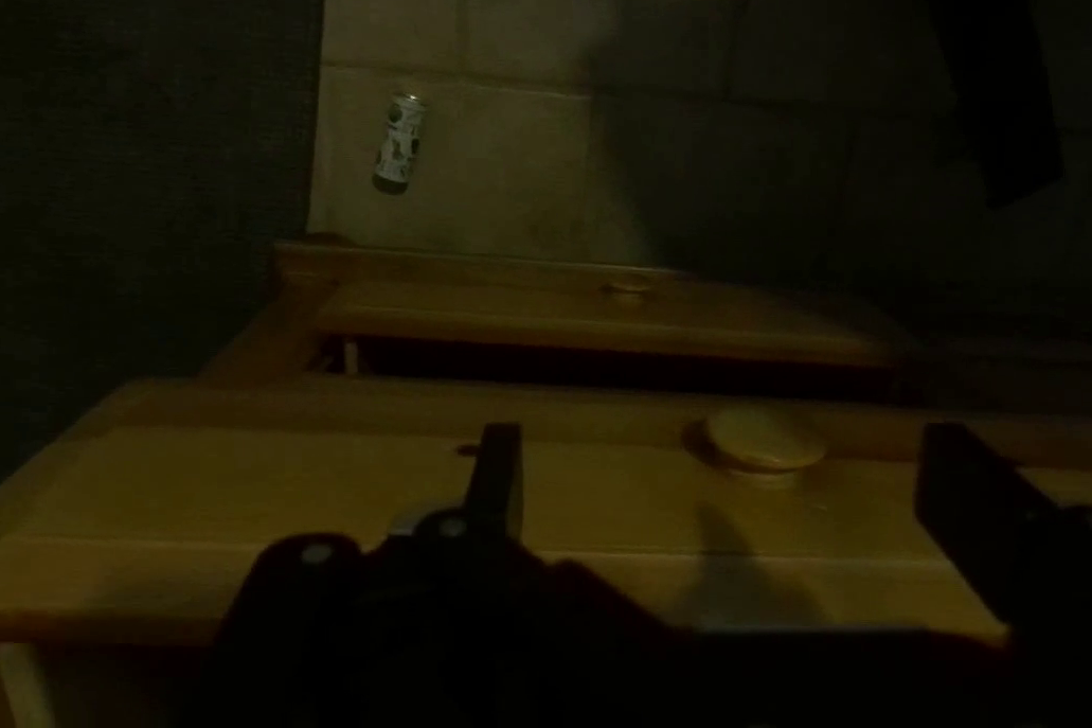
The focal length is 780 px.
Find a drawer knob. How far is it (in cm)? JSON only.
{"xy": [764, 438], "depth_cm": 28.1}
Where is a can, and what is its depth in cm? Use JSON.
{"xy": [399, 141], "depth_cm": 83.1}
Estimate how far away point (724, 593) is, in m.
0.227
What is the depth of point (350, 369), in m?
0.648
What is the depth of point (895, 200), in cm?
87.9
